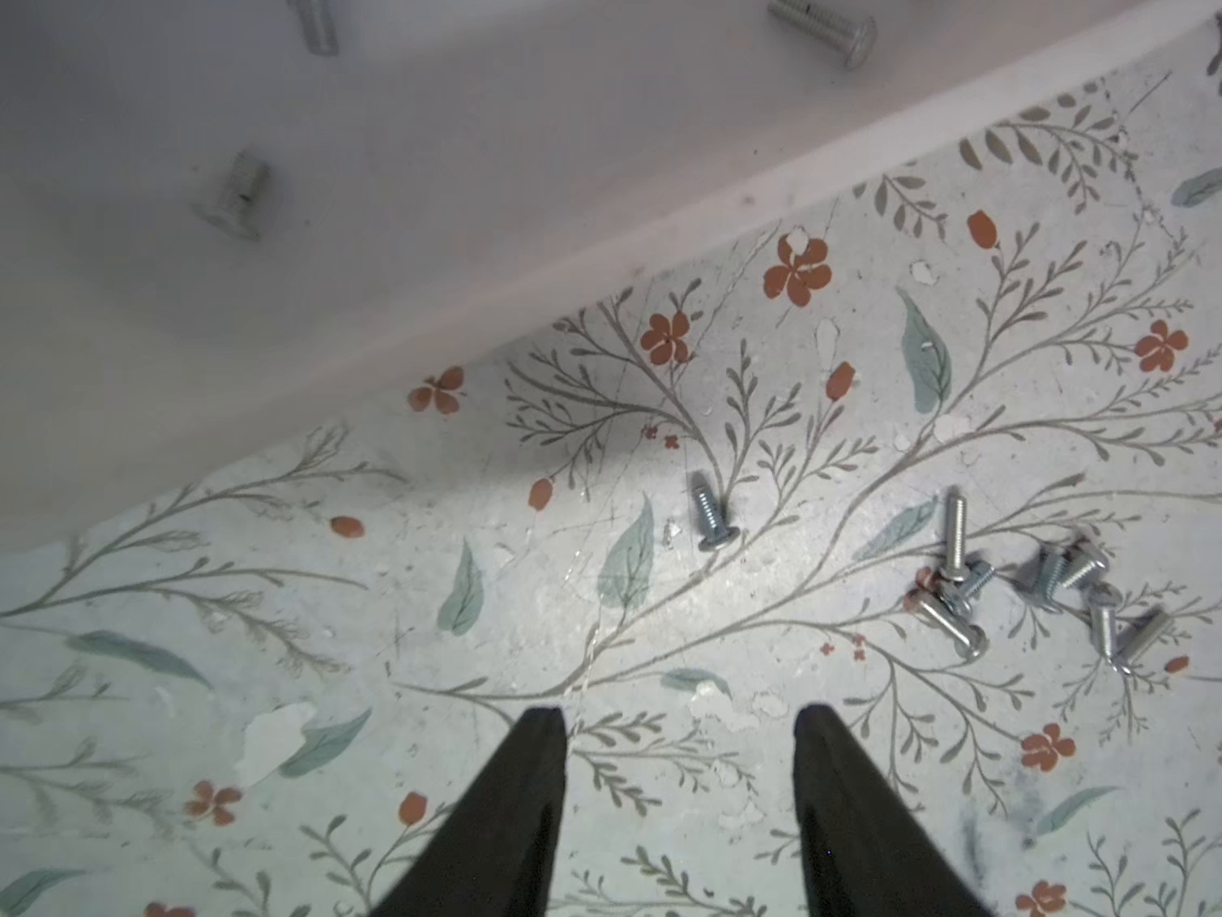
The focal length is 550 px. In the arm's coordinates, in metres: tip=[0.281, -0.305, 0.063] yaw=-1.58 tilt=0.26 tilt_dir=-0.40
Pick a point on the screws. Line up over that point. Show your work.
Screws: at (712, 518)
Where the gripper would land: (672, 570)
Gap right in the image ~ 0.011 m
Gap up in the image ~ 0.014 m
Image right, in the arm's axes = (cos(yaw), sin(yaw)) = (cos(-1.58), sin(-1.58)) = (-0.009, -1.000)
Image up, in the arm's axes = (-sin(yaw), cos(yaw)) = (1.000, -0.009)
Move = gap right * image right + gap up * image up = 0.011 * (-0.009, -1.000) + 0.014 * (1.000, -0.009) = (0.014, -0.011) m
Goal = tip + move = (0.281, -0.305) + (0.014, -0.011) = (0.295, -0.316) m
Distance to move = sqrt(0.014**2 + (-0.011)**2) = 0.018 m
Already lined up (within 0.02 m)? 0.018 < 0.02, so yes
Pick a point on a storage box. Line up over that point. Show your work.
Storage box: at (536, 153)
Where the gripper would land: (672, 570)
Gap right in the image ~ -0.029 m
Gap up in the image ~ 0.099 m
Image right, in the arm's axes = (cos(yaw), sin(yaw)) = (cos(-1.58), sin(-1.58)) = (-0.009, -1.000)
Image up, in the arm's axes = (-sin(yaw), cos(yaw)) = (1.000, -0.009)
Move = gap right * image right + gap up * image up = -0.029 * (-0.009, -1.000) + 0.099 * (1.000, -0.009) = (0.099, 0.028) m
Goal = tip + move = (0.281, -0.305) + (0.099, 0.028) = (0.380, -0.277) m
Distance to move = sqrt(0.099**2 + 0.028**2) = 0.103 m
Already lined up (within 0.02 m)? 0.103 >= 0.02, so no
